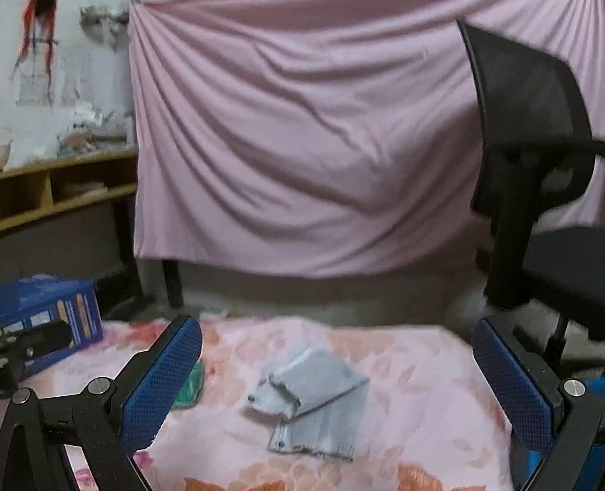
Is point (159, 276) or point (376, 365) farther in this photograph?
point (159, 276)

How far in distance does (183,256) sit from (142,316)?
412 mm

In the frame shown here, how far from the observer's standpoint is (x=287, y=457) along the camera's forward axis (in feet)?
0.637

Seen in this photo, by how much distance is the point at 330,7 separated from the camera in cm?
81.8

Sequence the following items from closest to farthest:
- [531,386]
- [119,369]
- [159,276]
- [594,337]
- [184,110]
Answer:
[531,386] → [119,369] → [594,337] → [184,110] → [159,276]

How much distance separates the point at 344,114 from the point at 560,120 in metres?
0.638

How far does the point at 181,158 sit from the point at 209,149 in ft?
0.419

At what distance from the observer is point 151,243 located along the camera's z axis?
3.842 feet

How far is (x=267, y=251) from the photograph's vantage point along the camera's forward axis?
1108mm

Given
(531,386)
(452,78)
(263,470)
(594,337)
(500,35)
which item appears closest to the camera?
(531,386)

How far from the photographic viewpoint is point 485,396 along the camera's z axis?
226 mm

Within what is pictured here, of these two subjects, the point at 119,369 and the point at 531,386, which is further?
the point at 119,369

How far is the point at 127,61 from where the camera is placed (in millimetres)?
1176

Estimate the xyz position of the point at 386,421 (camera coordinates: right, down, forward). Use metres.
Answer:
(0.060, 0.133, 0.211)

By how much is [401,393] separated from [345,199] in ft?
2.634

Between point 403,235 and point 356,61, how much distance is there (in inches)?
22.17

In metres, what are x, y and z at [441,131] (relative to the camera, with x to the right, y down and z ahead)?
(0.404, -0.332, 0.844)

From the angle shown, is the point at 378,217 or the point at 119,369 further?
the point at 378,217

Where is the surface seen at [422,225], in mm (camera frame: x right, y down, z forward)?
(369, -60, 954)

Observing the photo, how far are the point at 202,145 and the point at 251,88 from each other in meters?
0.260

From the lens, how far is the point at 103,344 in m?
0.335

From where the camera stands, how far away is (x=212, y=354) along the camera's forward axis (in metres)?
0.308

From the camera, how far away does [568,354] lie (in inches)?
30.61
